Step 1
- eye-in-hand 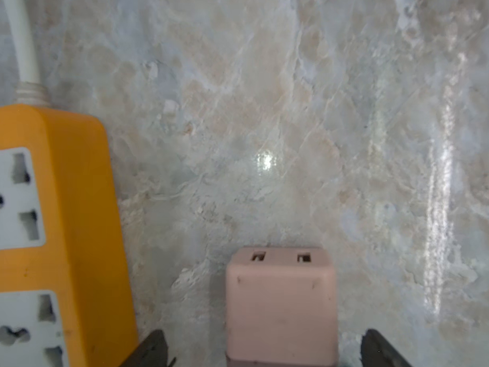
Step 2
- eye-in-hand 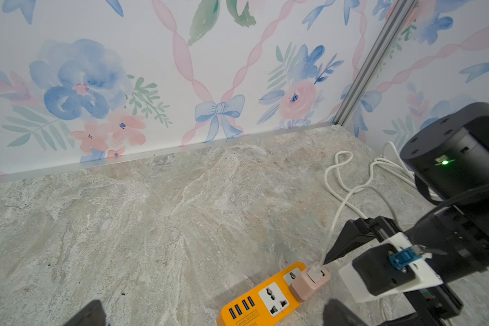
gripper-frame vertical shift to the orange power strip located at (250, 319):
Down 8.0 in.
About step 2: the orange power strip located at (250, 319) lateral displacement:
Right 1.8 in.
